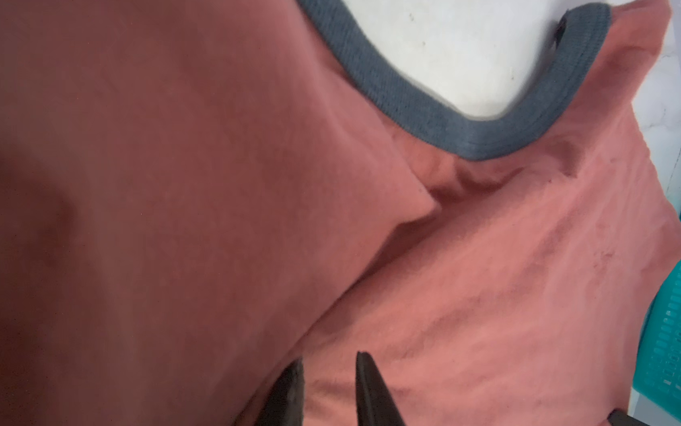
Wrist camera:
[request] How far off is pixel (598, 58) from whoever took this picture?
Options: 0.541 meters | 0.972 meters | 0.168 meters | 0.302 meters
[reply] 0.168 meters
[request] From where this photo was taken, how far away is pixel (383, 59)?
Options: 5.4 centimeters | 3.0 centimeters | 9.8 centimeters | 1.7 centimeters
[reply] 9.8 centimeters
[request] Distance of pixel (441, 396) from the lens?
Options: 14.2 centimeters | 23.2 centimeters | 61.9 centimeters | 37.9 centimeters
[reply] 14.2 centimeters
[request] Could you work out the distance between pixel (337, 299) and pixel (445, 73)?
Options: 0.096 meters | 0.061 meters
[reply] 0.096 meters
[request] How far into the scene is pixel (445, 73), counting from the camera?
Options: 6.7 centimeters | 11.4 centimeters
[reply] 11.4 centimeters
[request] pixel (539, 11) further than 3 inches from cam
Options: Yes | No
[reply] Yes
